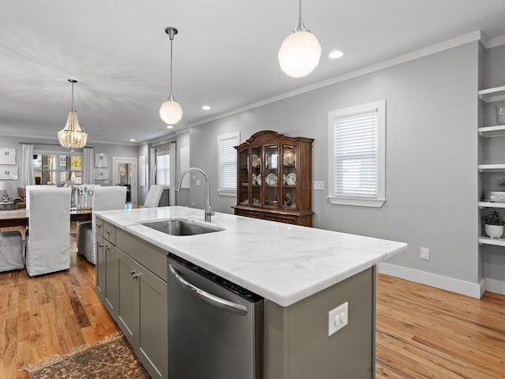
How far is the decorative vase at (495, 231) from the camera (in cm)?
266.0
